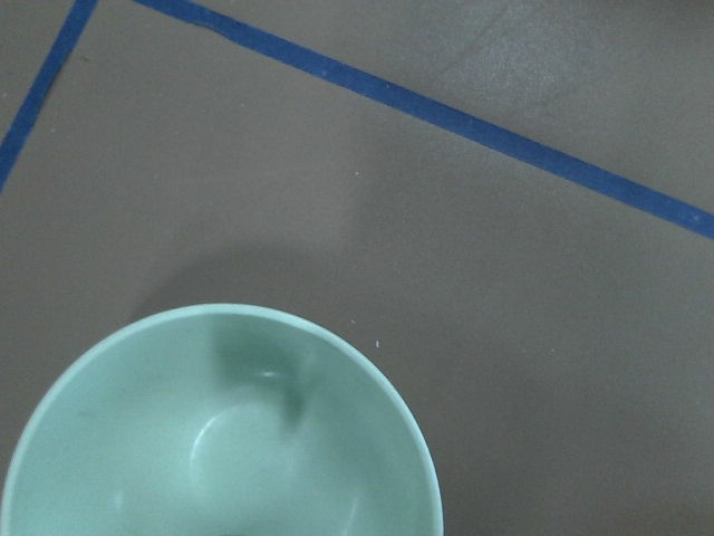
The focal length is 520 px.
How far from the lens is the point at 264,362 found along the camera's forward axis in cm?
20.4

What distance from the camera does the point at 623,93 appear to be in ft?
0.724

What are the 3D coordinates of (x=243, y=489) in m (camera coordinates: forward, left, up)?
(0.206, 0.046, -0.089)

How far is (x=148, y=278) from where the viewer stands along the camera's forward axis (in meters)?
0.218

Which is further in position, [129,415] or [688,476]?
[688,476]

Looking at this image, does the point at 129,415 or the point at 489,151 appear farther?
the point at 489,151

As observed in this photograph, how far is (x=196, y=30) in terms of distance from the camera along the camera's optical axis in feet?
0.745

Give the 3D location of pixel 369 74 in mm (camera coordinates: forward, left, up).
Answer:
(224, -5, 83)

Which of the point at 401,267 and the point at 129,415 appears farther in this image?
the point at 401,267

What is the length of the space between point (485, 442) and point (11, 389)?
198mm

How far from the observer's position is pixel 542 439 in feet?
0.688

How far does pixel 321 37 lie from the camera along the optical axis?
0.226 meters

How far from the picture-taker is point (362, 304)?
0.216 meters

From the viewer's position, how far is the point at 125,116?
22.4cm

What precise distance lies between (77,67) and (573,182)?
0.221 meters

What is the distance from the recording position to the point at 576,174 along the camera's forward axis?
21.8cm

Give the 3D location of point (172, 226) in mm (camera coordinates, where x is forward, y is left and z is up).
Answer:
(220, 79, 17)

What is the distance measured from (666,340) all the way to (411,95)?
14.7 centimetres

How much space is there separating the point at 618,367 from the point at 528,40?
5.66 inches

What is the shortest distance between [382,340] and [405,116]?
0.096 metres

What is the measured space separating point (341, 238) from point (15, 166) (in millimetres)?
146
